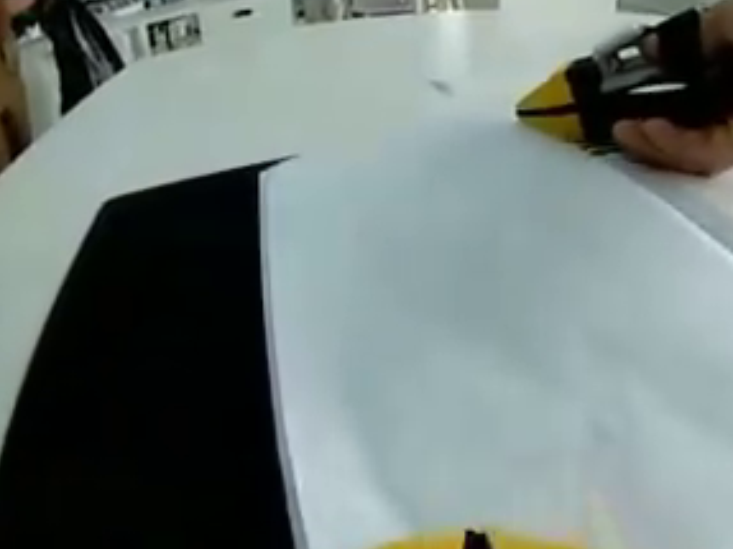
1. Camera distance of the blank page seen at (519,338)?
173 mm
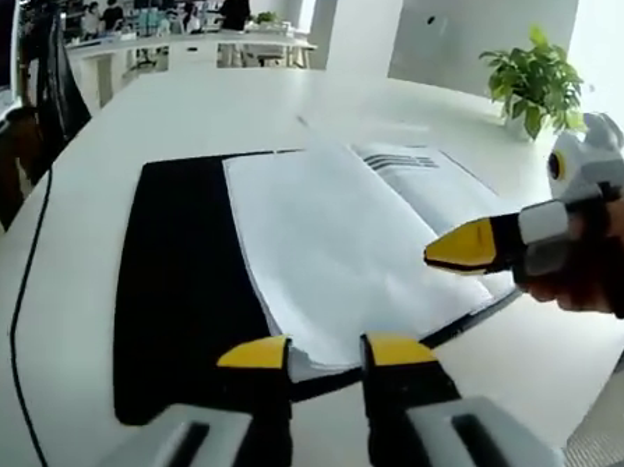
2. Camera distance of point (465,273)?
191 mm
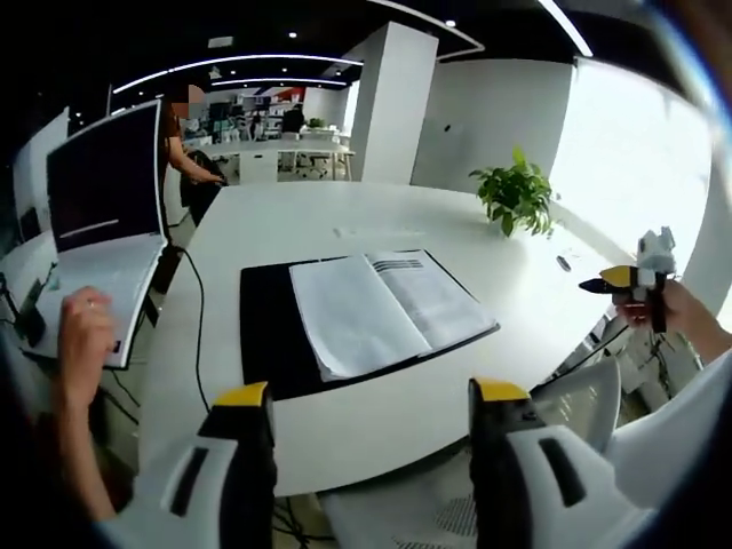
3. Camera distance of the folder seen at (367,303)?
459 mm
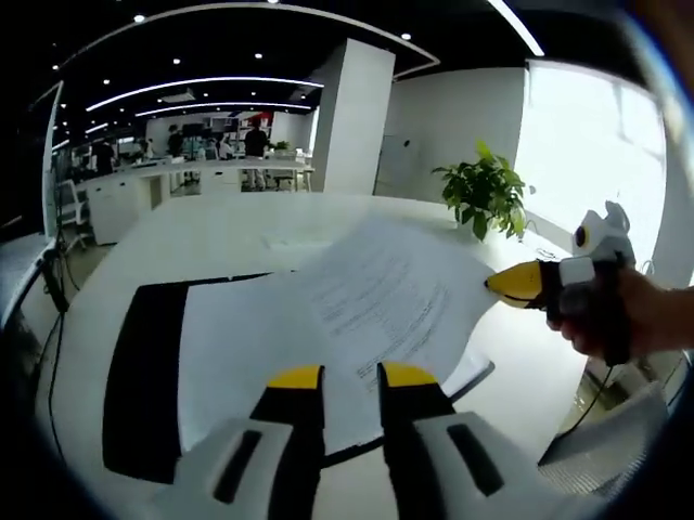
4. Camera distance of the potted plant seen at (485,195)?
666 mm
